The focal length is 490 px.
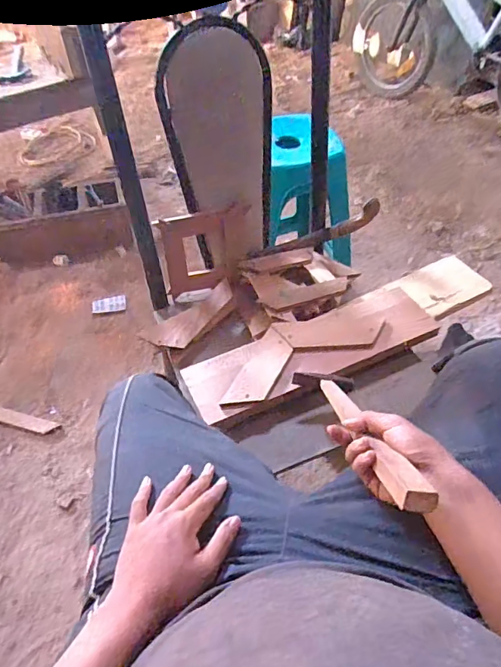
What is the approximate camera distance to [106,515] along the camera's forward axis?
55.5cm

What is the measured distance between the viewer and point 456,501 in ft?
1.475

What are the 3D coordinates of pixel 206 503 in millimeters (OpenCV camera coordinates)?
(-46, 180, 517)

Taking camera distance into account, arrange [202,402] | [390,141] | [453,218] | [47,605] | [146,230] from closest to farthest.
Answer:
[202,402] → [146,230] → [47,605] → [453,218] → [390,141]

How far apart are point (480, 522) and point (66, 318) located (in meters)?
1.306

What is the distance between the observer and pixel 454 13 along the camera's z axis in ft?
6.816

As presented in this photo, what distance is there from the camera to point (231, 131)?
0.796 metres

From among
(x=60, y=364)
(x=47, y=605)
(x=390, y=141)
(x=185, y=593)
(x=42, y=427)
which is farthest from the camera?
(x=390, y=141)

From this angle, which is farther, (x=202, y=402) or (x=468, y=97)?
(x=468, y=97)

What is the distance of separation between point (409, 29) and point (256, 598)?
2.623m

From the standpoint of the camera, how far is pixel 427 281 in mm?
920

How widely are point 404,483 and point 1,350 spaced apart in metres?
1.288

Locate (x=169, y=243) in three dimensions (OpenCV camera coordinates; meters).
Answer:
(-0.145, -0.161, 0.877)

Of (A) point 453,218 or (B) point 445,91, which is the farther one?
(B) point 445,91

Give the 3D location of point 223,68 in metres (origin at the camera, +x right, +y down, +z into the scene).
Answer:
(-0.040, -0.400, 0.736)

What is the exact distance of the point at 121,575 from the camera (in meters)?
0.465

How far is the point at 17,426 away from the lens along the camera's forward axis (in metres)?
1.219

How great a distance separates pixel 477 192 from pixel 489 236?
8.74 inches

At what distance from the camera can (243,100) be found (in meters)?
0.775

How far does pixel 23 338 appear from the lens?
1.424m

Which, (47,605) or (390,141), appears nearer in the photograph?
(47,605)

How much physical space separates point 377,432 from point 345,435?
0.043 meters

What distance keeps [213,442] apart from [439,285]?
539 millimetres
